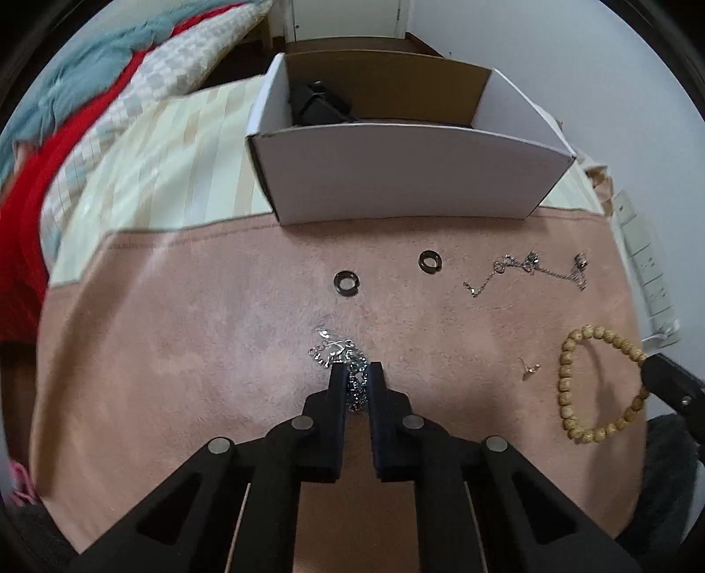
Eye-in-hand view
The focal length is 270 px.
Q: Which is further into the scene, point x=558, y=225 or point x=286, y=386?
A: point x=558, y=225
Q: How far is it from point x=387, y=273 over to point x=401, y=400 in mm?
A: 75
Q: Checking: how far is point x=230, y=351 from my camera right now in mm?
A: 131
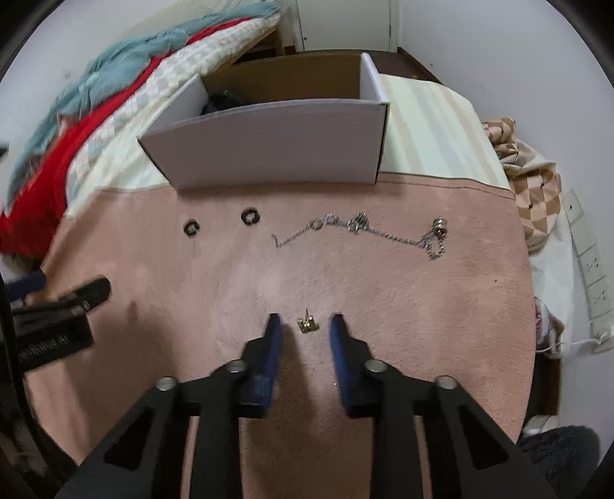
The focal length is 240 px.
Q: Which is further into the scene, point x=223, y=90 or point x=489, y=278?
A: point x=223, y=90
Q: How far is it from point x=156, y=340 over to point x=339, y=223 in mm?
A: 150
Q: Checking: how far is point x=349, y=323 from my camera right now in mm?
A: 127
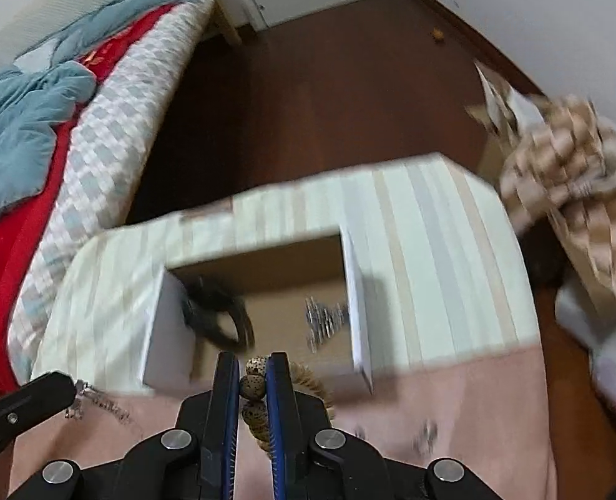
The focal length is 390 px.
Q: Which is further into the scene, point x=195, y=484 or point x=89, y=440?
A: point x=89, y=440
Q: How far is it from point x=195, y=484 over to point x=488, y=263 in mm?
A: 325
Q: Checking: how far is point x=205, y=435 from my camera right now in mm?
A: 74
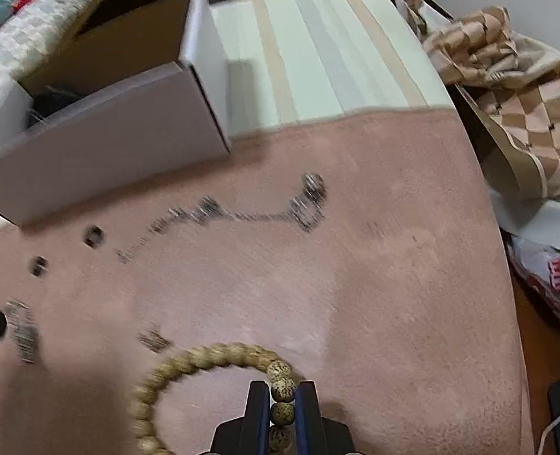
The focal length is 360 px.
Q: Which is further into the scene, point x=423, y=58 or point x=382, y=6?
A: point x=382, y=6
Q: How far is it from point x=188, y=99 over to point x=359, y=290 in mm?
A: 125
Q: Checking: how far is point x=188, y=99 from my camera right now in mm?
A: 170
